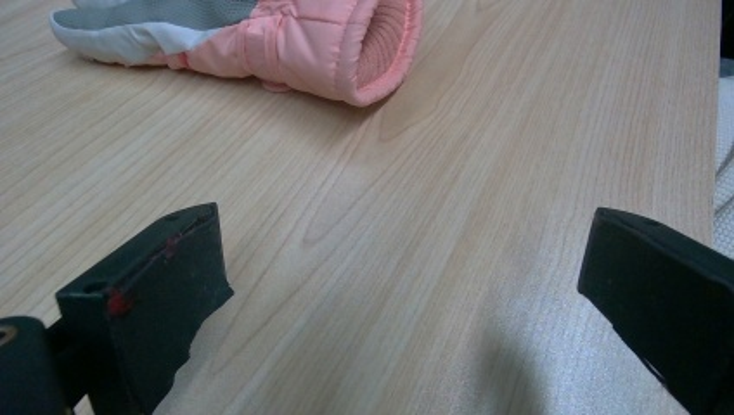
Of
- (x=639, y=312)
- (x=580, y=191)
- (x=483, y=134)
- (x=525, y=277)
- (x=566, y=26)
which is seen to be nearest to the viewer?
(x=639, y=312)

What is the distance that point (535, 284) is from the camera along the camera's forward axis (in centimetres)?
12.4

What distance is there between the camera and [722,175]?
5.88 inches

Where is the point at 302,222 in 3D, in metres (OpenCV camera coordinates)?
(-0.024, 0.005, 0.141)

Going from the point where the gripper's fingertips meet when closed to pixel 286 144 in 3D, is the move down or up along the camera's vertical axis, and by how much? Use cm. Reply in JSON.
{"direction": "up", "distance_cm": 3.6}

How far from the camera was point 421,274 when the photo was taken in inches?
5.00

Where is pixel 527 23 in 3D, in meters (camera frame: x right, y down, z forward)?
(0.094, -0.109, 0.220)

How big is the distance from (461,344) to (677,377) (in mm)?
55

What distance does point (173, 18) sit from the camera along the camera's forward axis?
0.18m

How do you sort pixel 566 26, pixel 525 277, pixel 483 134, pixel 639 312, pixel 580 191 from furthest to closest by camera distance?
1. pixel 566 26
2. pixel 483 134
3. pixel 580 191
4. pixel 525 277
5. pixel 639 312

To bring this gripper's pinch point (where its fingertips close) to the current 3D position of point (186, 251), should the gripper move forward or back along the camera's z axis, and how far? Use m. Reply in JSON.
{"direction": "back", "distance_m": 0.035}

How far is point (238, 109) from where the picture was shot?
181 millimetres

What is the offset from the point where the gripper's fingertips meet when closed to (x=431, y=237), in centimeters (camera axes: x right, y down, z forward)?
(1.4, 0.3, 2.2)

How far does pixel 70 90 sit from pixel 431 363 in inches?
8.72

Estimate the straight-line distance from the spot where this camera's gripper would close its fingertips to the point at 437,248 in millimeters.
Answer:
25

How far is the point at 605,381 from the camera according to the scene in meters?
0.11

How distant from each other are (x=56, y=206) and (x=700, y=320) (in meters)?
0.20

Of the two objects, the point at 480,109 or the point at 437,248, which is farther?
the point at 480,109

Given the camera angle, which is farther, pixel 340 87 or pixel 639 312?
pixel 340 87

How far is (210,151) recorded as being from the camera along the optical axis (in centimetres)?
16.5

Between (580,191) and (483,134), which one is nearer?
(580,191)

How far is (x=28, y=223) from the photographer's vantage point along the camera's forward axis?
14.5cm

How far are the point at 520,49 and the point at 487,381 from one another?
0.573 feet

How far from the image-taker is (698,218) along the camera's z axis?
0.448 ft

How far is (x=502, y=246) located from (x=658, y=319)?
0.211 feet

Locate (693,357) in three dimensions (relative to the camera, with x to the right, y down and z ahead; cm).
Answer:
(5.5, 2.5, 6.3)

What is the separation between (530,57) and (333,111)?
110mm
